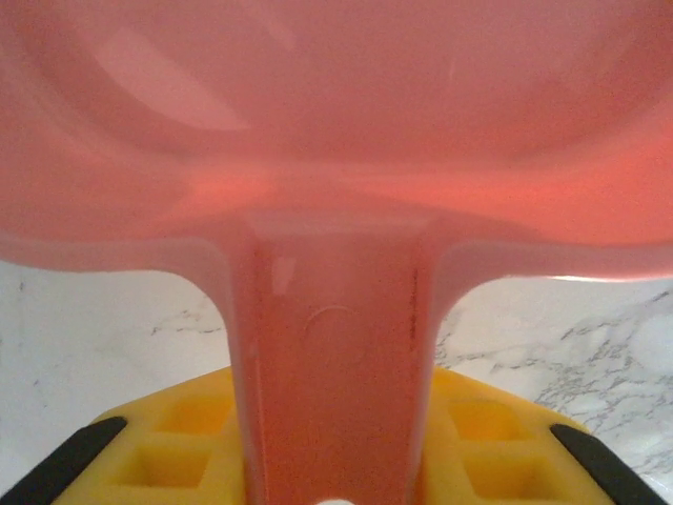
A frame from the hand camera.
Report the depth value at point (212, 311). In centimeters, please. 11.1
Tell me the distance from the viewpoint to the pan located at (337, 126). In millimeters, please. 79
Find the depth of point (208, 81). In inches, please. 3.1
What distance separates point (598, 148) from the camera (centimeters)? 7.3
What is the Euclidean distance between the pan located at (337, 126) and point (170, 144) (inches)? 1.3
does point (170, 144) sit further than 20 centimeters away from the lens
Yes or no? no
